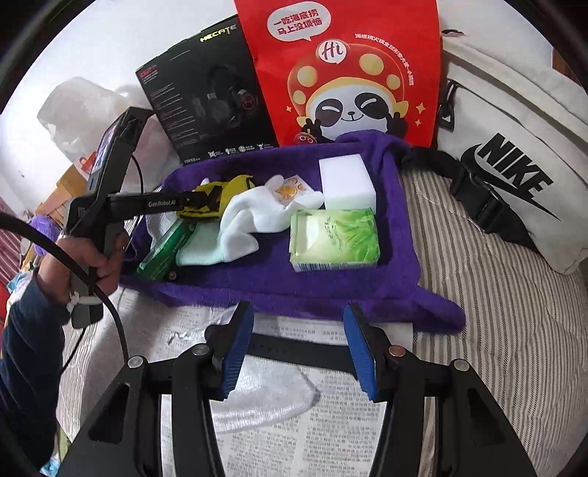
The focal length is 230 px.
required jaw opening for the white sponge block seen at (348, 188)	4.9 cm.
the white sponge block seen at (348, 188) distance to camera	20.7 cm.
